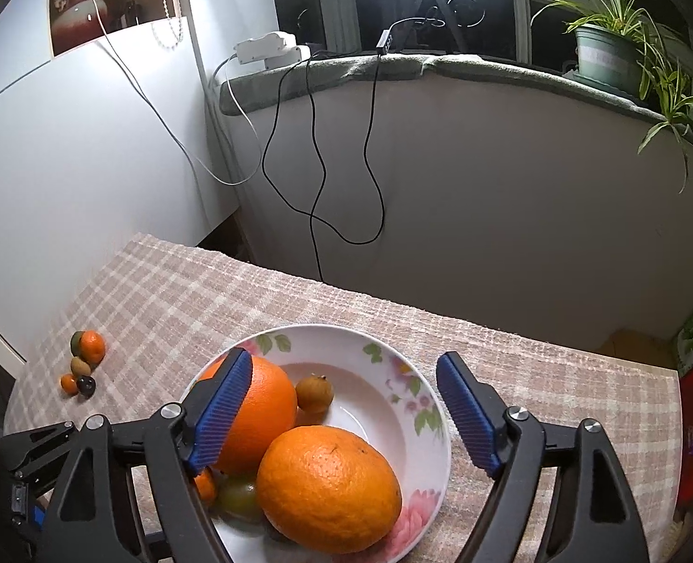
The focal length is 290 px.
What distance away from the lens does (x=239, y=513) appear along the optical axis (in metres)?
0.115

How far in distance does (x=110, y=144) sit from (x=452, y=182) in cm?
59.9

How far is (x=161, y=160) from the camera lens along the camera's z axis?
0.453 metres

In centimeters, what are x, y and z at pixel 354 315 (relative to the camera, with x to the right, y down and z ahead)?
(0.7, 3.0, 25.1)

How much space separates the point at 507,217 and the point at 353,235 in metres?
0.304

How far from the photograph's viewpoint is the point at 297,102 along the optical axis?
0.417 m

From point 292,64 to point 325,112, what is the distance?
122mm

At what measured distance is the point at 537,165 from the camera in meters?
0.335

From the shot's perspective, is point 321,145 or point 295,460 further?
point 321,145

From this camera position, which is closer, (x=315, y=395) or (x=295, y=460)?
(x=295, y=460)

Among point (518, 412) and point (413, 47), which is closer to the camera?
point (518, 412)

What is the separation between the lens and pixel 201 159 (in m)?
0.544

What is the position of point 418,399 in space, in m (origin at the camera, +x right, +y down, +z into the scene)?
(0.044, 0.071, 0.160)

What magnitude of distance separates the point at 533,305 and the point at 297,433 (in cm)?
56.1

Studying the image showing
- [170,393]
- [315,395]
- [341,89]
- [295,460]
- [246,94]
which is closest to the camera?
[295,460]

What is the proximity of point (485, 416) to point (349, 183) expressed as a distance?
1.576 feet

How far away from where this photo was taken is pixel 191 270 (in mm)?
323

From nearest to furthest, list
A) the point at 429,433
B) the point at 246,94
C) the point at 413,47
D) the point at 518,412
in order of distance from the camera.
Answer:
the point at 518,412 → the point at 429,433 → the point at 246,94 → the point at 413,47

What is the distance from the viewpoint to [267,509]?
0.092 m

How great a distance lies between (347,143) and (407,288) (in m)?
0.336

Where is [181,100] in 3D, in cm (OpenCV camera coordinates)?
(-34.1, -37.4, 43.6)

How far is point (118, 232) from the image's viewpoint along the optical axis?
408 millimetres

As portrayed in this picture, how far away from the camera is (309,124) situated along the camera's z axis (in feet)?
1.446
